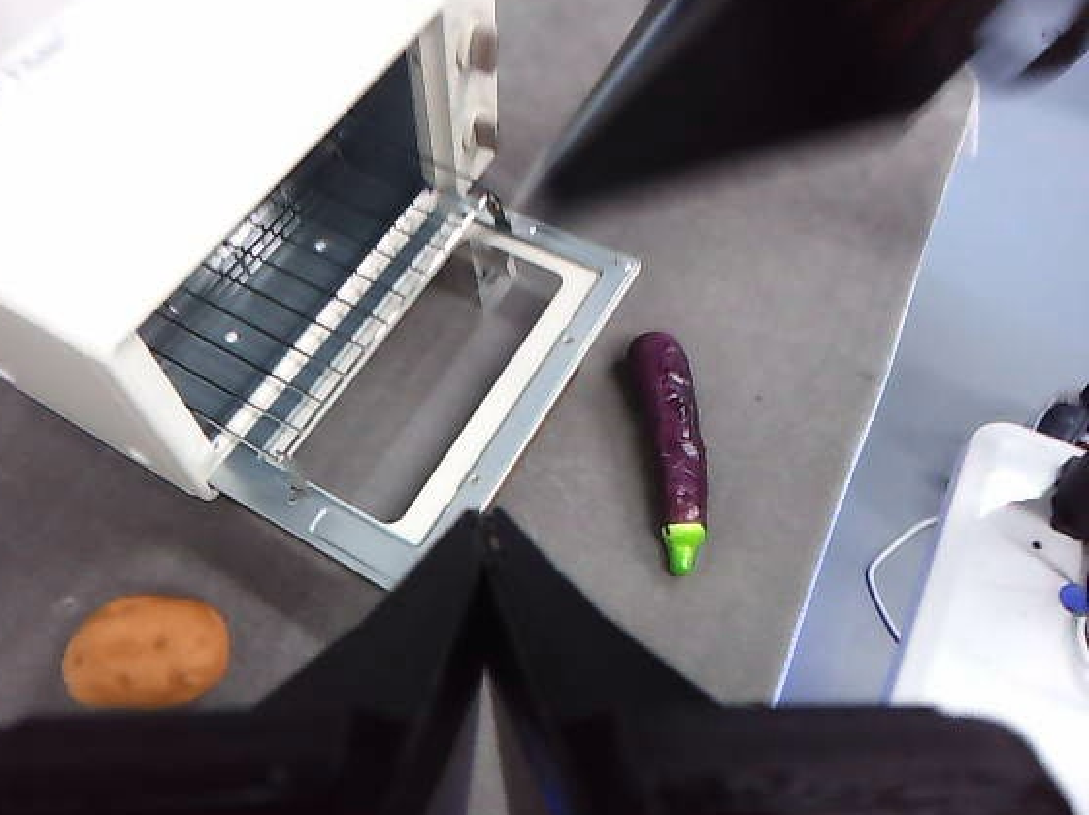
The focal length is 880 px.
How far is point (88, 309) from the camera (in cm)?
42.8
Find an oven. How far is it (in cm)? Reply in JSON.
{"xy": [177, 187], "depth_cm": 46.8}
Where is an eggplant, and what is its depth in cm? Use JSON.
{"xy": [672, 445], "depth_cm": 57.1}
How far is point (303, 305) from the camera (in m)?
0.651
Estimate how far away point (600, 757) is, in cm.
5.7
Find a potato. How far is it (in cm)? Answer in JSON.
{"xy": [148, 652], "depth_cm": 49.8}
